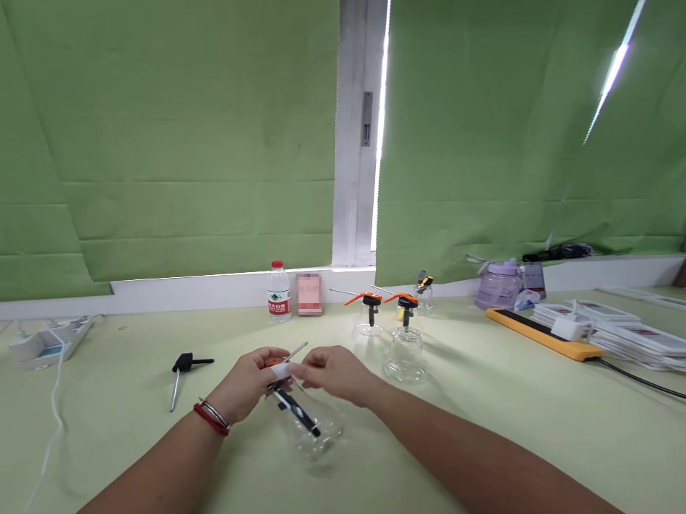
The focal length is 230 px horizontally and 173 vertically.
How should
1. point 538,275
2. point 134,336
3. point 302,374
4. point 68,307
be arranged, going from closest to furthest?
1. point 302,374
2. point 134,336
3. point 68,307
4. point 538,275

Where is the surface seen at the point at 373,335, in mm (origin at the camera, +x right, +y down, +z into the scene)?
(70, 257, 591)

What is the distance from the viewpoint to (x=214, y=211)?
1.835 feet

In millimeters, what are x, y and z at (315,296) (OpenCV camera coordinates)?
(-85, 161, 694)

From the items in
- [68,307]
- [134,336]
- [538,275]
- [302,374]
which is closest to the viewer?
[302,374]

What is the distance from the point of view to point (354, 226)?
800 mm

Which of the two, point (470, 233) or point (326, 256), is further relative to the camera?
point (470, 233)

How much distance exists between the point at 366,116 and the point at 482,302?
82.0cm

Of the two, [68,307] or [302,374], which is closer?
[302,374]

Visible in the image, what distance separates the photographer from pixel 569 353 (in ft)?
1.872

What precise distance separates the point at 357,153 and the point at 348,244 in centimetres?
37.1

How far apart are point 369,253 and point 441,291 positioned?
30.9 centimetres

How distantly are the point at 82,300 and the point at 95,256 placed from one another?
24.3 centimetres

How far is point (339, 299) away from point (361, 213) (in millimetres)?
379

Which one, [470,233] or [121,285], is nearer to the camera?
[121,285]

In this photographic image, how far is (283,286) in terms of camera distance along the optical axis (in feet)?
2.025

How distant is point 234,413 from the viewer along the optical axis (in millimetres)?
252

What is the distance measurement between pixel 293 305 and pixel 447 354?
1.312 feet

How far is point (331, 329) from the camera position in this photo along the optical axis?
2.002 feet

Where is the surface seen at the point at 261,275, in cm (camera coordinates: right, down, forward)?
(-22.0, 6.9, 59.5)

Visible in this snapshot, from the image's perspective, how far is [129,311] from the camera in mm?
604

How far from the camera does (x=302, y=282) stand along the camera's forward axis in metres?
0.690

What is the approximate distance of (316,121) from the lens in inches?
22.86
